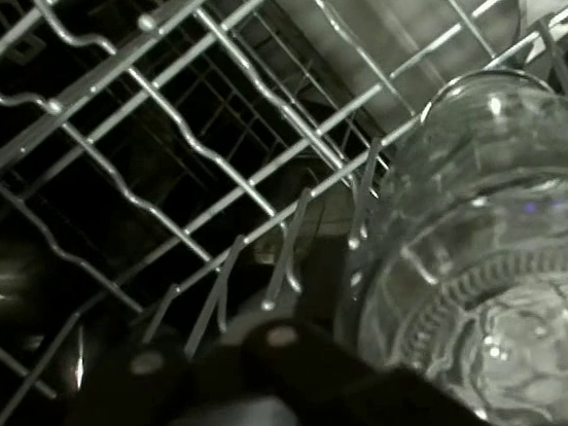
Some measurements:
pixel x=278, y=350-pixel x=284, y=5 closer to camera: Pixel x=278, y=350.
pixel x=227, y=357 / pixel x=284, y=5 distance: 63 cm.
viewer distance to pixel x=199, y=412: 11 cm.
